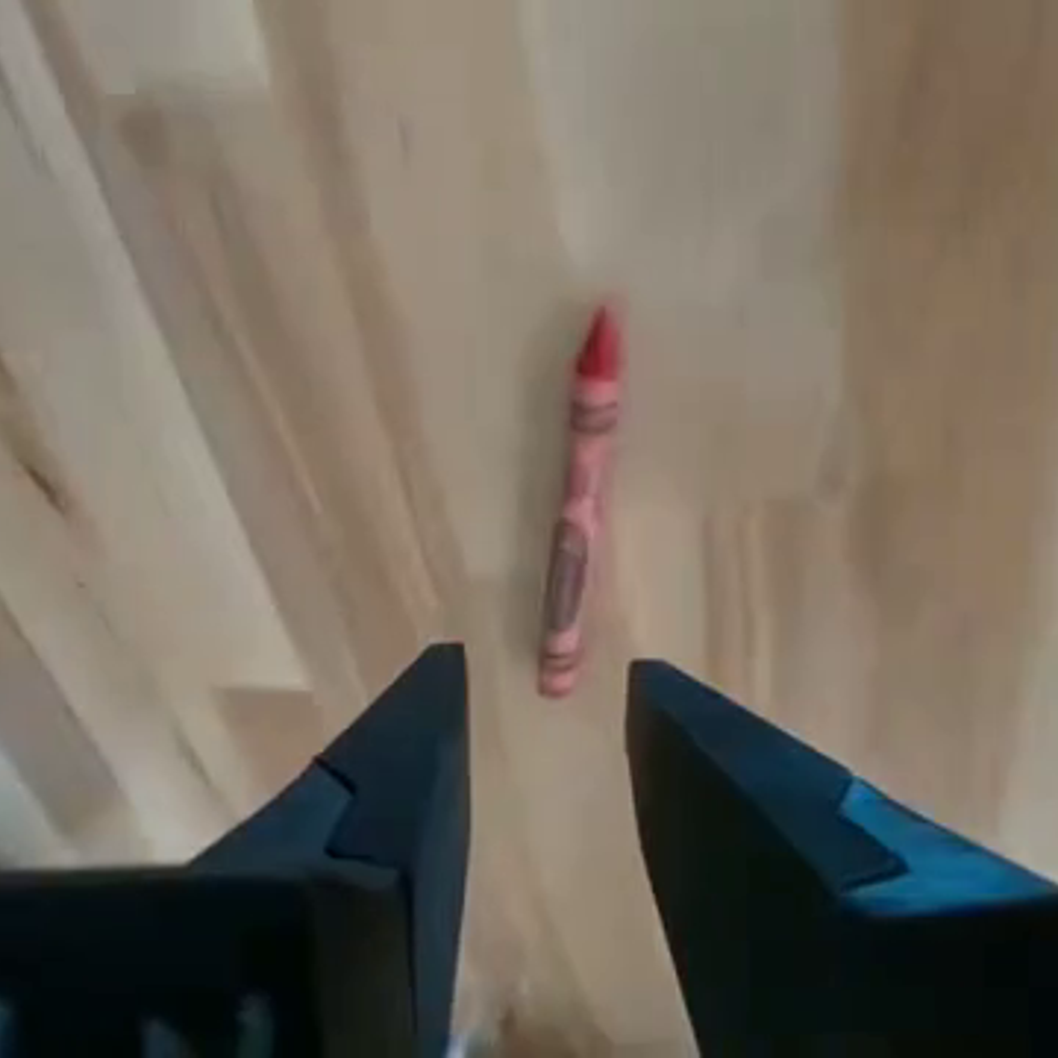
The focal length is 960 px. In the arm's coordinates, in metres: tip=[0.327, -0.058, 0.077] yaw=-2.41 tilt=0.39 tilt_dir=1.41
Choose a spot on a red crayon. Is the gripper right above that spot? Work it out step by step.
Red crayon: at (571, 527)
Spot straight below the gripper: (678, 388)
Offset right in the image ≈ -0.018 m
Offset up in the image ≈ -0.035 m
Image right, in the arm's axes = (cos(yaw), sin(yaw)) = (cos(-2.41), sin(-2.41)) = (-0.744, -0.668)
Image up, in the arm's axes = (-sin(yaw), cos(yaw)) = (0.668, -0.744)
Move = offset right · image right + offset up · image up = -0.018 · (-0.744, -0.668) + (-0.035) · (0.668, -0.744) = (-0.010, 0.038) m
Target = tip + move = (0.327, -0.058) + (-0.010, 0.038) = (0.317, -0.020) m
Length of the move = √((-0.010)² + 0.038²) = 0.039 m
Lined up (within 0.02 m)? 0.039 ≥ 0.02, so no
